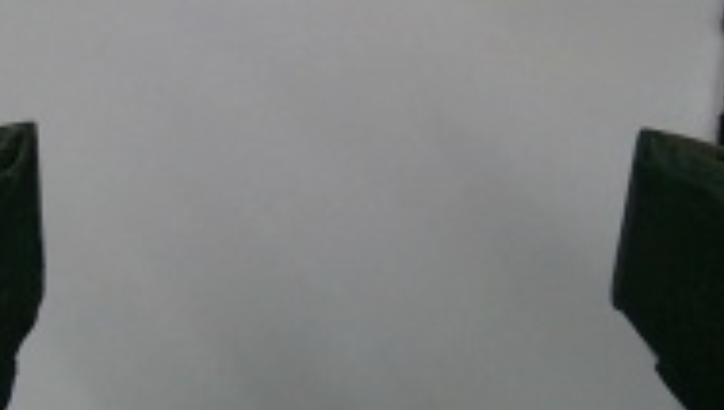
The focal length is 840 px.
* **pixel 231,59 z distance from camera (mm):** 223
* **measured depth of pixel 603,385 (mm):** 180
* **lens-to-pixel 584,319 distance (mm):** 187
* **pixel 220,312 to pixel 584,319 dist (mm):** 78
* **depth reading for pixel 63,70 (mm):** 222
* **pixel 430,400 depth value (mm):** 178
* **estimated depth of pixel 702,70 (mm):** 220
